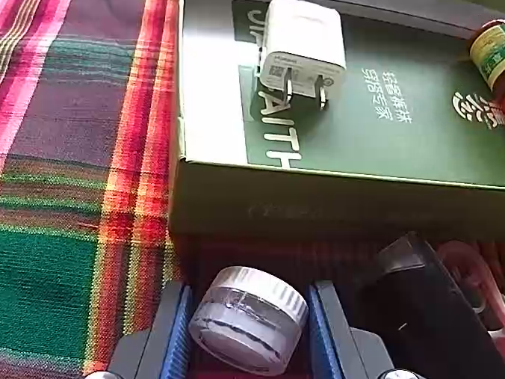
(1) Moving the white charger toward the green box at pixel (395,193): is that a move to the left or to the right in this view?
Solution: right
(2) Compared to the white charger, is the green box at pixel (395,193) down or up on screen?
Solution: down
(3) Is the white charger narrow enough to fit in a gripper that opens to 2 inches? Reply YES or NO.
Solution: YES.
